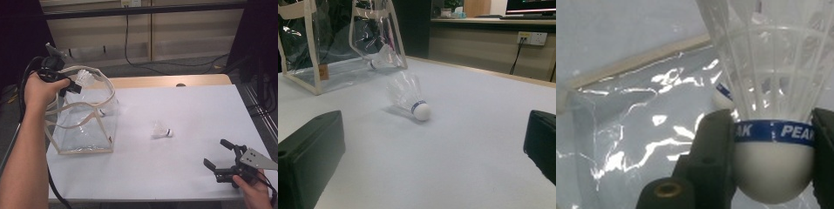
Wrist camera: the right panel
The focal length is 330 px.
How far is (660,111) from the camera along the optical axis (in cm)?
32.6

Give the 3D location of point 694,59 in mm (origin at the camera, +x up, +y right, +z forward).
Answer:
(45, 0, 339)

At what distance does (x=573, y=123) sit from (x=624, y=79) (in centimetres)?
6.2

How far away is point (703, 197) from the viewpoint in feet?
0.247

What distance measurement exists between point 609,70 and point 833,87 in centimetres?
23.0

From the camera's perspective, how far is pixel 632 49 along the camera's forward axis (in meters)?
0.342

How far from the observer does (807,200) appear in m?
0.306

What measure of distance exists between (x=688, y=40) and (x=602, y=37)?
0.279 ft

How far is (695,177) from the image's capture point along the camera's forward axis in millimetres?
75

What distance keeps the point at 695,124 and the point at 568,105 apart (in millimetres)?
119

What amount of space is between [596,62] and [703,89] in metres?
0.107

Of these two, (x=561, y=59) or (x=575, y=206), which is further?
(x=561, y=59)

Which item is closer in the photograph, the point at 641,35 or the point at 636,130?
the point at 636,130

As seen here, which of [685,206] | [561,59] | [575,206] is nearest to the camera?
[685,206]

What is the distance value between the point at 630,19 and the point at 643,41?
0.028 m

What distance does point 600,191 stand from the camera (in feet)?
1.012

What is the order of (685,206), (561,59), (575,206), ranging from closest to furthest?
(685,206), (575,206), (561,59)

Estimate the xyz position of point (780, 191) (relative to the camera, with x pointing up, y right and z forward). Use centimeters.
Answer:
(-2.4, 2.3, 8.6)

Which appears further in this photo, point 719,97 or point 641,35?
point 641,35

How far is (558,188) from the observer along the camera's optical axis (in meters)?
0.310

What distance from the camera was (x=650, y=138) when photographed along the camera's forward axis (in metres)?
0.320

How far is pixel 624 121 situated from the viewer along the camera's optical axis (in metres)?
0.324

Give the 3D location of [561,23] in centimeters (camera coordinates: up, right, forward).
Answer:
(8.0, -13.0, 34.8)
